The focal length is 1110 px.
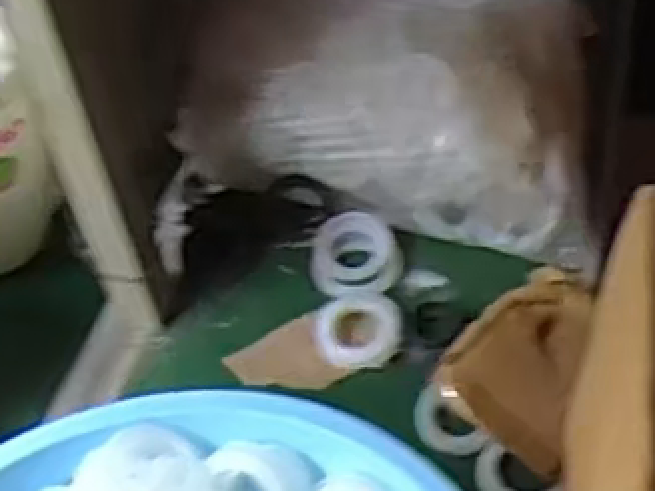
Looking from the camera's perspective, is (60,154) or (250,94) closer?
(60,154)

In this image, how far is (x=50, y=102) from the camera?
732 millimetres

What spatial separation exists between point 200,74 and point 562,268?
1.081ft

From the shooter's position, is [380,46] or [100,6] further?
[380,46]

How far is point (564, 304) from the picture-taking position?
2.691 ft

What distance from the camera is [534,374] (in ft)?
2.543

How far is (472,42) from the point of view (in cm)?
86.2

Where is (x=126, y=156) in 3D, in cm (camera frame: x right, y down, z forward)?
(-14.2, -6.4, 81.8)

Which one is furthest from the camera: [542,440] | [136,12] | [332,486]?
[136,12]

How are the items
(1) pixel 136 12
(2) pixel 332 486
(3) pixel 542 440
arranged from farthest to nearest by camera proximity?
1. (1) pixel 136 12
2. (3) pixel 542 440
3. (2) pixel 332 486

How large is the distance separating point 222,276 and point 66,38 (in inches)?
10.60

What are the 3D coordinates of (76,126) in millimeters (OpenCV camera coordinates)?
(-160, -77, 739)

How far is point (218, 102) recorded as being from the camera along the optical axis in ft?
2.989

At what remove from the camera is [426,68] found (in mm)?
857

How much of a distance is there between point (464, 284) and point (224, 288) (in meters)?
0.196

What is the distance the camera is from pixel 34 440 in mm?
659

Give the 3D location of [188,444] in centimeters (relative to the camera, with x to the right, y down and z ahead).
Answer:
(-7.7, 11.2, 64.8)

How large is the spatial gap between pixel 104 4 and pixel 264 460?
33.4 cm

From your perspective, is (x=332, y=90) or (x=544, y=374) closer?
(x=544, y=374)

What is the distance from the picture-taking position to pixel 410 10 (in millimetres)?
908

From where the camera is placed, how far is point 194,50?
0.928 meters

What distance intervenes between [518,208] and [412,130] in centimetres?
10.4

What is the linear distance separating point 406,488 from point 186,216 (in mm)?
398
